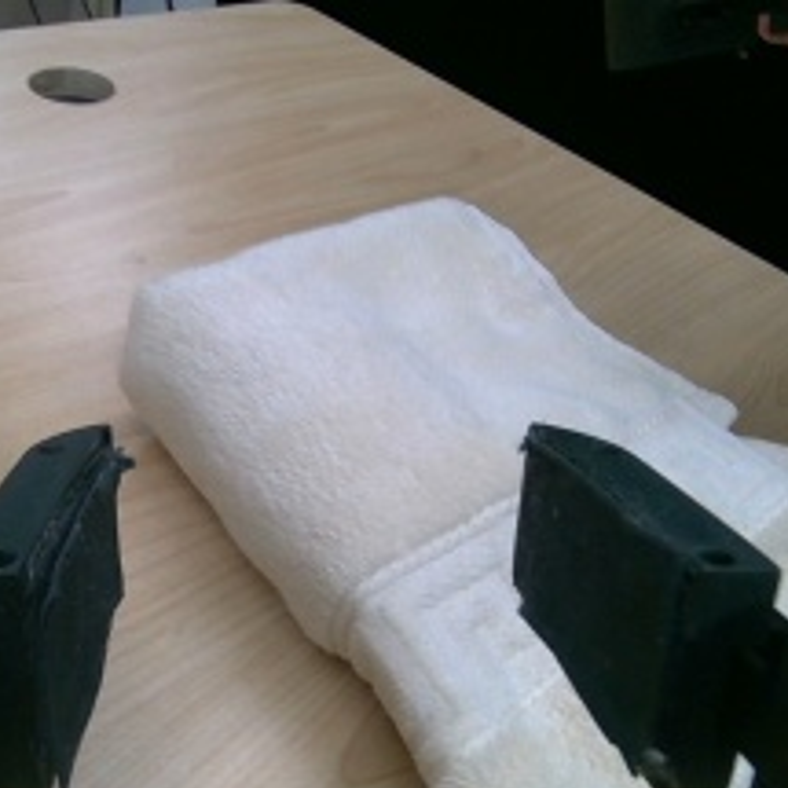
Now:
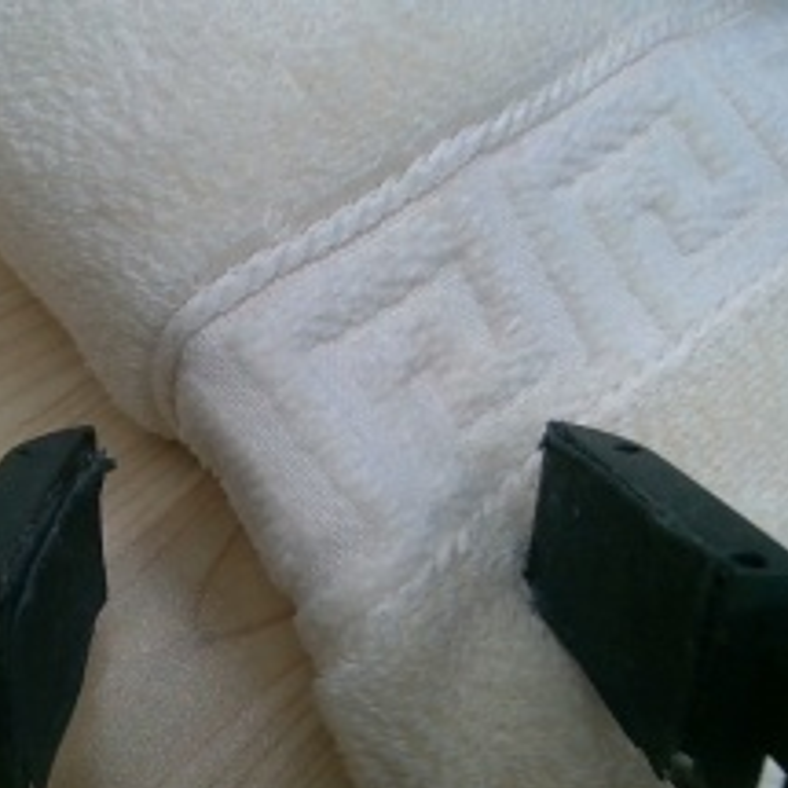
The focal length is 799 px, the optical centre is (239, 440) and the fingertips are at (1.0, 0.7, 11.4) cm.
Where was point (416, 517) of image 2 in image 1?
[478, 703]
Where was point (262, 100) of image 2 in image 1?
[396, 483]
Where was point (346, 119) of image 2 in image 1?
[438, 494]
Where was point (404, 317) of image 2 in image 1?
[469, 596]
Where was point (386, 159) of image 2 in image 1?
[459, 515]
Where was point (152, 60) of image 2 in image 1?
[340, 460]
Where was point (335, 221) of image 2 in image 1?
[432, 546]
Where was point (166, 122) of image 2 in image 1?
[348, 492]
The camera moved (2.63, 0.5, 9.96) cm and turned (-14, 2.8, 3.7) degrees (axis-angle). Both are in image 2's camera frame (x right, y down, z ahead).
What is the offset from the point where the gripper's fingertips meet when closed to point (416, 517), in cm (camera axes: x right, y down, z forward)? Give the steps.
Same point in image 1: (478, 703)
Lens distortion: too large to triangulate
Estimated depth ~ 9.1 cm
Right of the camera = (x - centre x) * depth / focal length = (416 - 239) * 9.1 / 799 = 2.0 cm
Down from the camera = (y - centre y) * depth / focal length = (517 - 440) * 9.1 / 799 = 0.9 cm
From the fingertips = (right, down, depth) - fingertips = (2.0, 0.9, 9.1) - (1.0, 0.7, 11.4) = (1.0, 0.2, -2.3) cm
Between the fingers? yes
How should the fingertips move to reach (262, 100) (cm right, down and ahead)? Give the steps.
Same point in image 1: (396, 483)
Lens distortion: small
With the camera's turn undone = (396, 483) rotated by (14, -2.8, -3.7) degrees = (354, 277)
Disparity in y = 277 - 100 = 177 px
Pixels from centre = 277 - 440 = -163 px
Depth = (focal length * move down - pixels from centre * move ahead) / disparity = (799 * 0.5 - (-163) * 9.96) / 177 = (399.5 - (-1623.48)) / 177 = 2022.98 / 177 = 11.4 cm
Right of the camera = (x - centre x) * depth / focal length = (262 - 239) * 11.4 / 799 = 0.3 cm
Down from the camera = (y - centre y) * depth / focal length = (100 - 440) * 11.4 / 799 = -4.9 cm
From the fingertips = (right, down, depth) - fingertips = (0.3, -4.9, 11.4) - (1.0, 0.7, 11.4) = (-0.7, -5.6, 0.0) cm
Between the fingers? no
